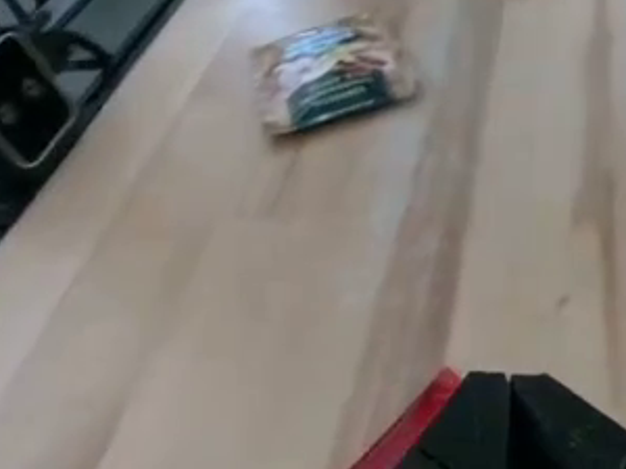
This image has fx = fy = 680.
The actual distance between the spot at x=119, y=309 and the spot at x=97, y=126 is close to 122 millimeters.
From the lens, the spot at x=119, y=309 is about 244 millimeters away.
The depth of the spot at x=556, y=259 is 199 millimeters.
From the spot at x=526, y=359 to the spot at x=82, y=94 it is 254 millimeters.
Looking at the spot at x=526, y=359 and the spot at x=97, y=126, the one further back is the spot at x=97, y=126.
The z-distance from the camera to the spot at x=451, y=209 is 229 millimeters.
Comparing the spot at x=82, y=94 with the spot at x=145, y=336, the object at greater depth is the spot at x=82, y=94.
